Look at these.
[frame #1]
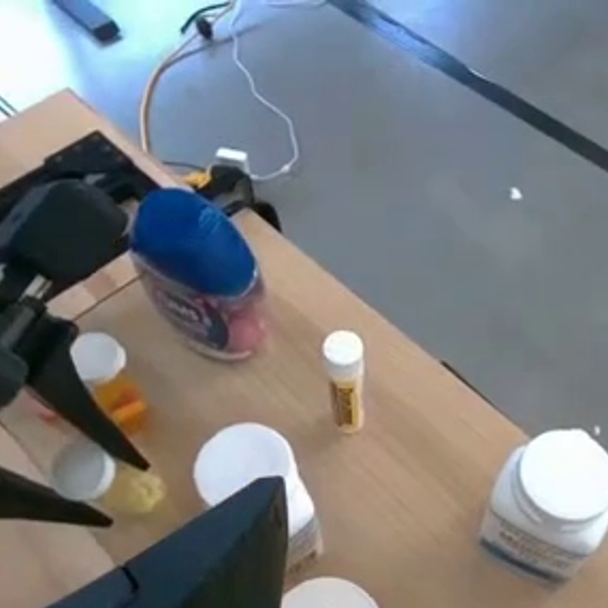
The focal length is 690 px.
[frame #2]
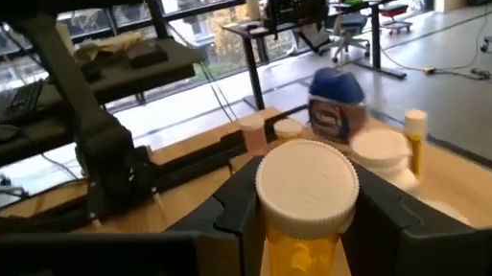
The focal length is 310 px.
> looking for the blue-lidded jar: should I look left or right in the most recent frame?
right
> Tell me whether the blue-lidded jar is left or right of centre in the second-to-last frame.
left
